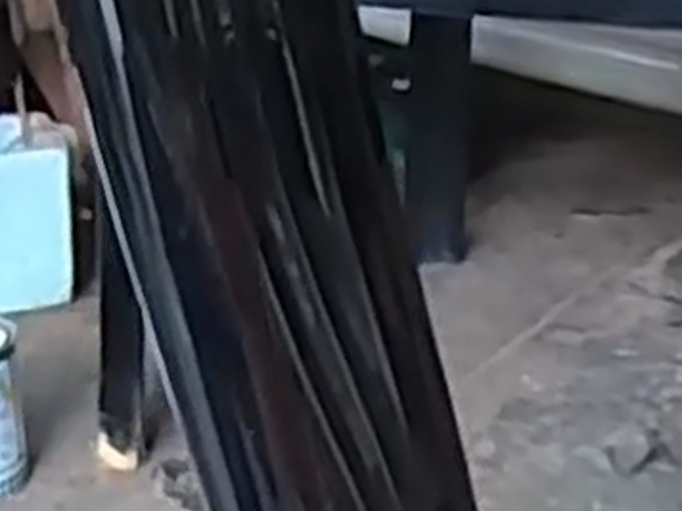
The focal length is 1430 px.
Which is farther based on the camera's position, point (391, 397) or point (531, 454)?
point (531, 454)

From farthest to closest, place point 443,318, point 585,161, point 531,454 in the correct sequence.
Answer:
point 585,161
point 443,318
point 531,454

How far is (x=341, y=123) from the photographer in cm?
69.7

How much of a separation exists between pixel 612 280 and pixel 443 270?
0.930 feet

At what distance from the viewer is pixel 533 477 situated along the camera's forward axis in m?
1.793

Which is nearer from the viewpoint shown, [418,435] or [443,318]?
[418,435]

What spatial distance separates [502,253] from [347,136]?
1.808 metres

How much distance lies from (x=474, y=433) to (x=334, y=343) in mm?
1268

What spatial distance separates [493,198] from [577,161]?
220 millimetres

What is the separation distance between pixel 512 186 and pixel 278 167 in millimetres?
2128

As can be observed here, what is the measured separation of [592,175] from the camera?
2.806 meters

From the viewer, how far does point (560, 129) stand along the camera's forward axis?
2.844 m

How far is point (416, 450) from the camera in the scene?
2.396 feet

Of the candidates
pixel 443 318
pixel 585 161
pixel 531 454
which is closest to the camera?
pixel 531 454

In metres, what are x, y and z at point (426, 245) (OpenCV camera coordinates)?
(0.142, -0.017, 2.414)

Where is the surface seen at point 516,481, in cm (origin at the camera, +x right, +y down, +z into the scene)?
(21.4, 27.8, 178.3)

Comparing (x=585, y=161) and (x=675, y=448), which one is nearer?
(x=675, y=448)

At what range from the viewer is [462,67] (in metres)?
2.389

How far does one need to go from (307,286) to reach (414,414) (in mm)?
113

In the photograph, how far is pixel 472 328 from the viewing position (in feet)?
7.287

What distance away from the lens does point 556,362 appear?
2.102 metres

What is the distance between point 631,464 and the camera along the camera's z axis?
1.824 metres

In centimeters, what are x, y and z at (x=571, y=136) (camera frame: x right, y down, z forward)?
(45.3, -23.5, 285.3)
